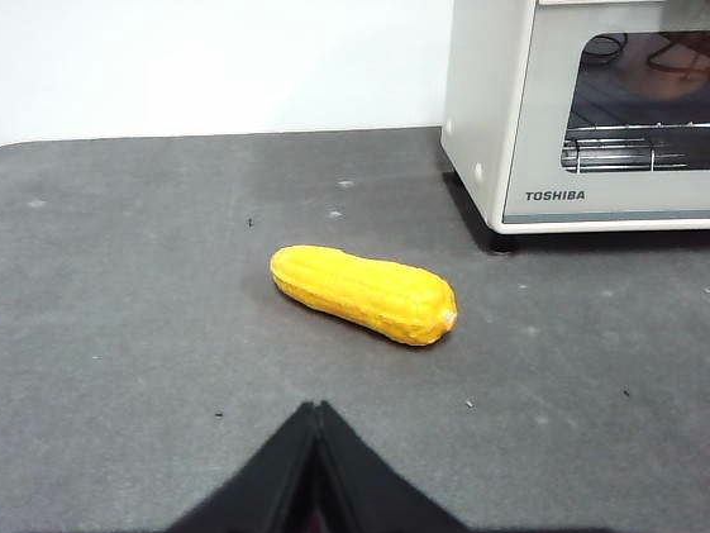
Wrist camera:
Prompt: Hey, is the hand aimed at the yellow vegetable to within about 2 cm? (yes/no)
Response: no

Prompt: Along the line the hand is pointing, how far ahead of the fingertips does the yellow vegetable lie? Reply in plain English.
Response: Still 21.8 cm.

